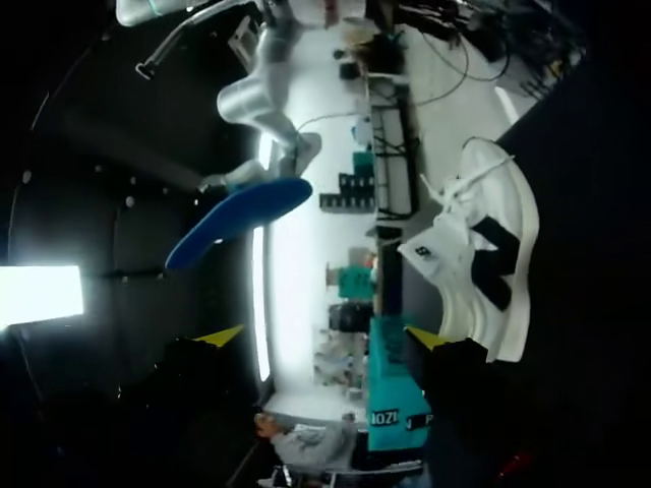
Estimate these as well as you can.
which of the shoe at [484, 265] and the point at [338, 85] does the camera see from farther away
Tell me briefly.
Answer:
I'd go with the point at [338, 85].
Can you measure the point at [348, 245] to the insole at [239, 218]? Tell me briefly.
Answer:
Looks like 296 centimeters.
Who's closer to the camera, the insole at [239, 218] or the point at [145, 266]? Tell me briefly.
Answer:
The insole at [239, 218] is closer to the camera.
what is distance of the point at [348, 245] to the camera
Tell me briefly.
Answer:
That's 320 centimeters.
